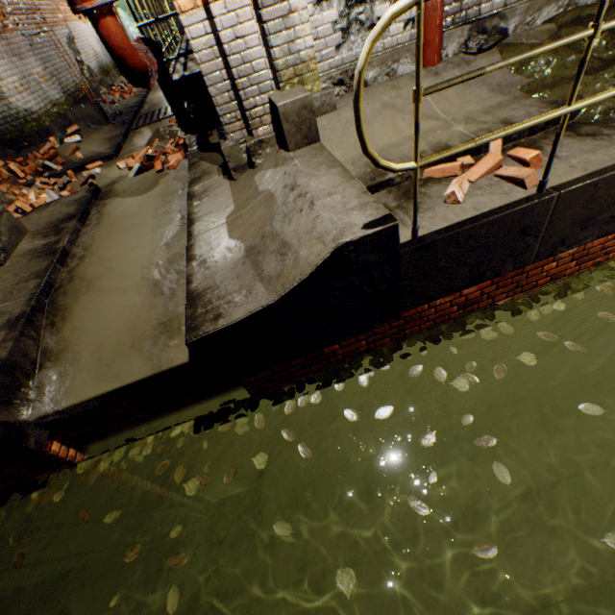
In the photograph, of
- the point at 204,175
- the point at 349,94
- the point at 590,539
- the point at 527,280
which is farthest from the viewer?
the point at 590,539

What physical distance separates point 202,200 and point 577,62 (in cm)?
424

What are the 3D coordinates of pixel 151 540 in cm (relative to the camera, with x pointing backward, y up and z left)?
(-523, -396, 265)

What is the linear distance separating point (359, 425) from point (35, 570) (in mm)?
5597

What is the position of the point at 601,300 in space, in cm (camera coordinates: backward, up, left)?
(-370, 9, -353)

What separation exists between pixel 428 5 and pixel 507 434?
6.07 m

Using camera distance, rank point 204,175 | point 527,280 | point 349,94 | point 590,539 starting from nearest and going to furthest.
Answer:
point 527,280
point 349,94
point 204,175
point 590,539

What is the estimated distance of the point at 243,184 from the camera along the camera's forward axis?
11.8ft

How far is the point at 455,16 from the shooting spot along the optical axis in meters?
3.29

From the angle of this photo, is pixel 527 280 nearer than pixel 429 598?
Yes

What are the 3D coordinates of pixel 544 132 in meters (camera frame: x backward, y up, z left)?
(-2.83, 1.61, -2.18)

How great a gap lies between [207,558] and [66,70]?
42.3ft

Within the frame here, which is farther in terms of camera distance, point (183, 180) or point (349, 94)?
point (183, 180)

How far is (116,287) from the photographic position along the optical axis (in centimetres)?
324

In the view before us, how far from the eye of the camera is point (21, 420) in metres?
2.59

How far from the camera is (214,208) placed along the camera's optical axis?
3.53 meters

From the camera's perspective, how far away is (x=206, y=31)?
2.89 metres

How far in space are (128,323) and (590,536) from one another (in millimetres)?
7004

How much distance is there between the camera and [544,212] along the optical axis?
2338mm

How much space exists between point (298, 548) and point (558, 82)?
6.98 m

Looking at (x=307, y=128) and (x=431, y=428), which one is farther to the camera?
(x=431, y=428)

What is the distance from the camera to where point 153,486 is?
402 cm

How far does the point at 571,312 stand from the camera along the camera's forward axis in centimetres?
371
